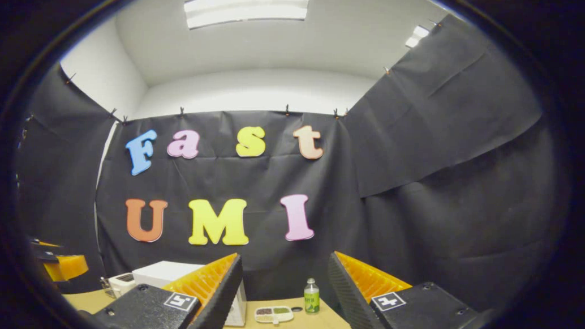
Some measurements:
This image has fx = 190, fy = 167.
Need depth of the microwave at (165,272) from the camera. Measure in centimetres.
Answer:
45.8 cm
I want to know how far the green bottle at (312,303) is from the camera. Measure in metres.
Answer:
0.497 m
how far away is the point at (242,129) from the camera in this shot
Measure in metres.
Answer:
1.199 m
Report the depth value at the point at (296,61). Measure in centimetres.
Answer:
206.5 cm
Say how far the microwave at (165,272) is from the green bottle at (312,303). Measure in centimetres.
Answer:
61.2 cm
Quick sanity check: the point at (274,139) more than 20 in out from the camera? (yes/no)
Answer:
yes
